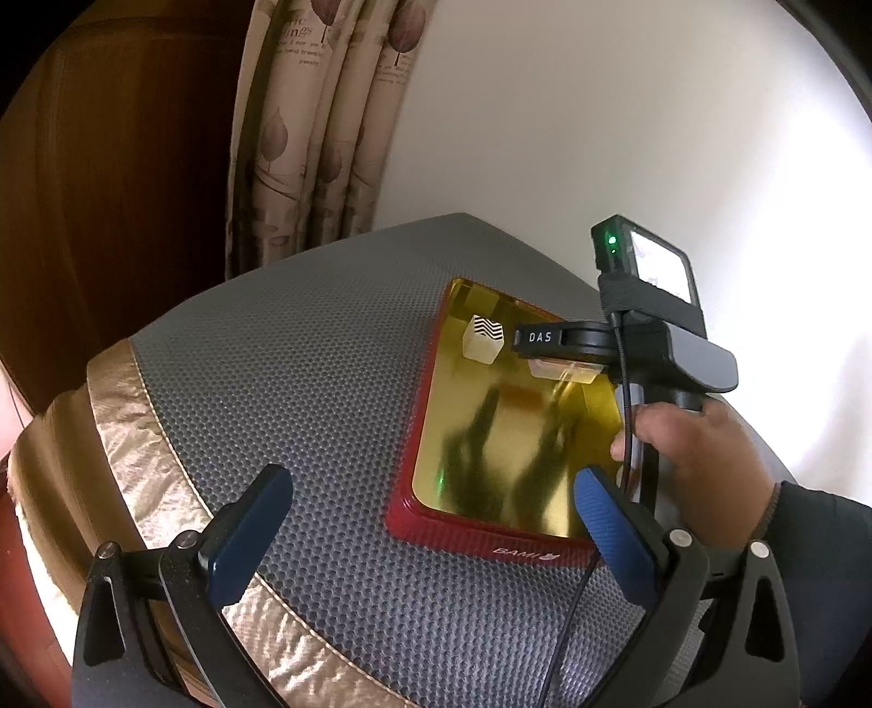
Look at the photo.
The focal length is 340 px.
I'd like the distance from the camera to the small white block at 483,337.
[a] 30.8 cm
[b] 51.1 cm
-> [a]
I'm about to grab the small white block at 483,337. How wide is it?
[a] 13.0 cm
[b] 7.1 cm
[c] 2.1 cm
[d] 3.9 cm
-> [d]
